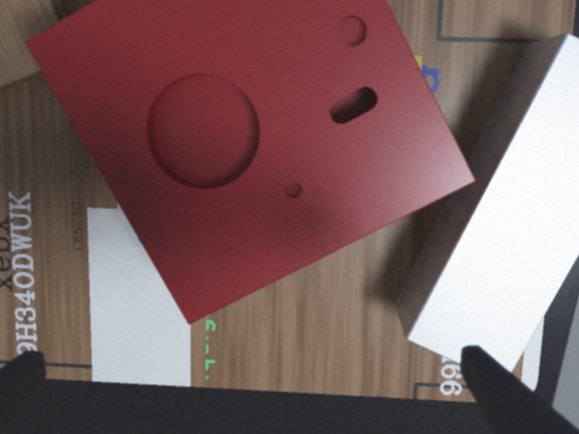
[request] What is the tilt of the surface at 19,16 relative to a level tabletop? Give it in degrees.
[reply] 0
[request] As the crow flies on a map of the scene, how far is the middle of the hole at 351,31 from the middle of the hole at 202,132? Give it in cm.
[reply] 7
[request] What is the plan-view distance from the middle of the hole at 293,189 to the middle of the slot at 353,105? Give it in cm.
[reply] 4
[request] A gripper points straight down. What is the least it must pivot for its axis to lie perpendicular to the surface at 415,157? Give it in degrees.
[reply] 0
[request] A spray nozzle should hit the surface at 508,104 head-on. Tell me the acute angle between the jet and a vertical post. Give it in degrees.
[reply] 90
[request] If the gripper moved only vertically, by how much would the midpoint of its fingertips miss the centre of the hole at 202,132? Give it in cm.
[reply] 6
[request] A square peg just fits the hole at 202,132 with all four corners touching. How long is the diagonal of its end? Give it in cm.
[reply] 5
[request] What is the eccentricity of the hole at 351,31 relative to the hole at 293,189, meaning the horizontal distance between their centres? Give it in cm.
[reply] 6
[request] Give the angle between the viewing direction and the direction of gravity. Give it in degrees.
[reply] 12
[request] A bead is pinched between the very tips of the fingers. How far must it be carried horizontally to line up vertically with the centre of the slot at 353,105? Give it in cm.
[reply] 7
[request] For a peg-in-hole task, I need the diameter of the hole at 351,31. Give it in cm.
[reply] 1
